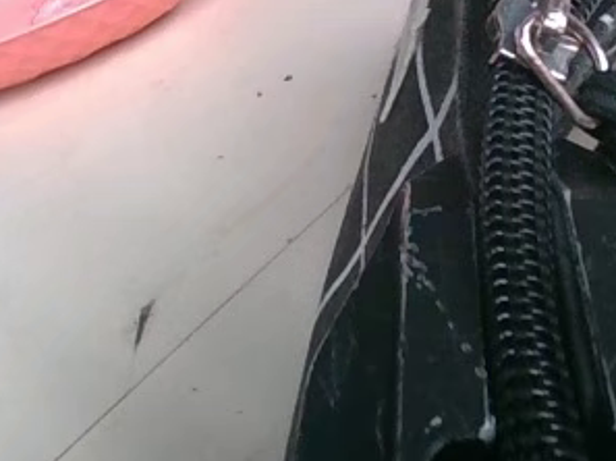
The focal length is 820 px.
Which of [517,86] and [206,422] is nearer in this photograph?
[517,86]

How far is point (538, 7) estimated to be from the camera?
0.083m

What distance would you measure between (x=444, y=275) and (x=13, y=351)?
0.630 ft

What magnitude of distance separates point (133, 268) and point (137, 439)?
0.183 feet

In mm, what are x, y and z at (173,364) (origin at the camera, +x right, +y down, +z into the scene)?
(-32, 32, 213)

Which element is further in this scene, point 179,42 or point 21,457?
point 179,42

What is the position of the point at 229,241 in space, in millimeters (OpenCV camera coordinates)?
(-21, 3, 237)

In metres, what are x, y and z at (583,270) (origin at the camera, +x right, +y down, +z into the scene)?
(0.022, 0.003, 0.065)

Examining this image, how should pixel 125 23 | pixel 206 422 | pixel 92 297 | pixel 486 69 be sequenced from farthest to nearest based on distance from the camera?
1. pixel 125 23
2. pixel 92 297
3. pixel 206 422
4. pixel 486 69

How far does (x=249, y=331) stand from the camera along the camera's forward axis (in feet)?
0.695

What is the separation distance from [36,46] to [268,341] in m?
0.166

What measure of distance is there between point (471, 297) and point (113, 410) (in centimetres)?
16.0

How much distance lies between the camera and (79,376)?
0.221 metres

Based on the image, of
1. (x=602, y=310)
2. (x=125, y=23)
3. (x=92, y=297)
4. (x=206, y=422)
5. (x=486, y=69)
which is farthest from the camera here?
(x=125, y=23)

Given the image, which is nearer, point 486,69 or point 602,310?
point 602,310

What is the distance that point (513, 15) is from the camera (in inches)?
3.28

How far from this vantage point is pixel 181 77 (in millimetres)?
306

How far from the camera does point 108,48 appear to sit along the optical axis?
1.108ft

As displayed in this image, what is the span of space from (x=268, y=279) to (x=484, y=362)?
0.161 m

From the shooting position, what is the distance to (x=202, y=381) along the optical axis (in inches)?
8.13

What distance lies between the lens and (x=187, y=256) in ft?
0.782

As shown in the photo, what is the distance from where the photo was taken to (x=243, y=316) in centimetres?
21.6

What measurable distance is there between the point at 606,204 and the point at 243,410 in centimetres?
13.9
